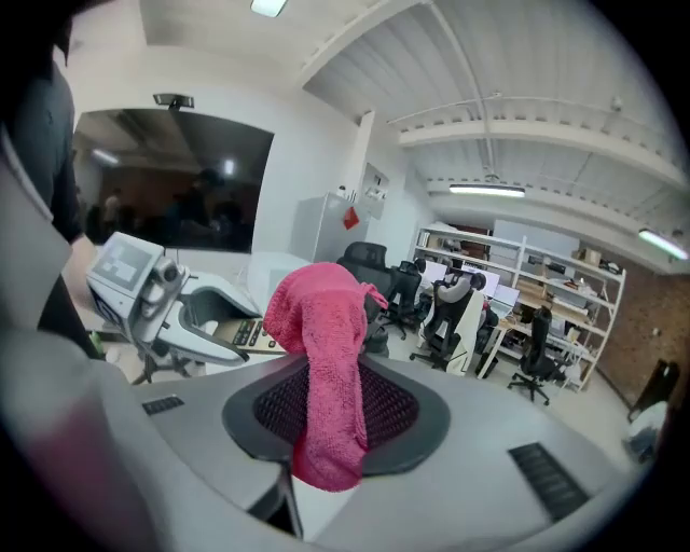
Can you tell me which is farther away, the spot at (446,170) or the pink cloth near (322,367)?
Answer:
The spot at (446,170).
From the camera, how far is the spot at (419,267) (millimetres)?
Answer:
2255 mm.
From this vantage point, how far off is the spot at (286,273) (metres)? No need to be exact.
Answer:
0.67 m.
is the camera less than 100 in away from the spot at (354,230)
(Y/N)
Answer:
Y.
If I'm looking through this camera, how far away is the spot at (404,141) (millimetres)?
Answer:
1763 mm.
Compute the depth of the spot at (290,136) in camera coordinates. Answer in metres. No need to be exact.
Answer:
1.30 m.
